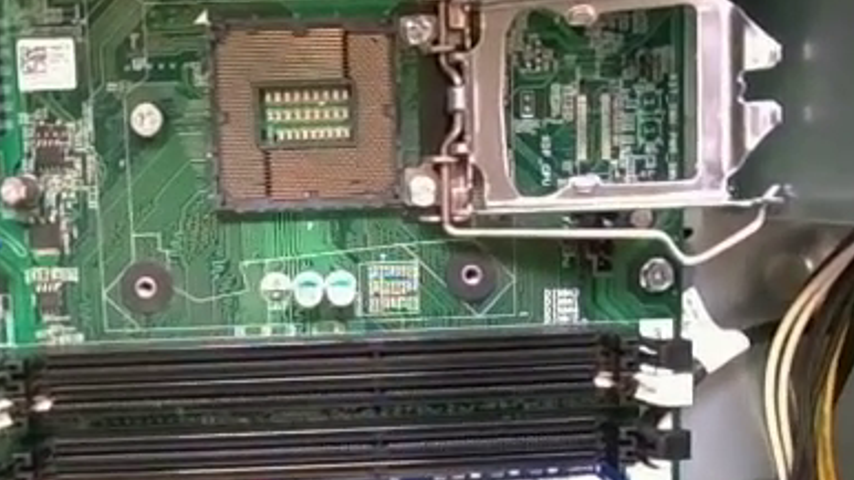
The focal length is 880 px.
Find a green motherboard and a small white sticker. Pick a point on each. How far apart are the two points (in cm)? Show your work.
Green motherboard: at (211, 118), depth ≈ 19.5 cm
Small white sticker: at (43, 60), depth ≈ 19.4 cm
Difference across the image ≈ 4.0 cm
Depth difference = 19.5 − 19.4 = 0.1 cm
Distance = √(difference across the image² + depth difference²) = √(4.0² + 0.1²) = 4.0 cm
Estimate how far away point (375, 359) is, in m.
0.199
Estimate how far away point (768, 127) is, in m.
0.172
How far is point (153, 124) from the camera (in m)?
0.194
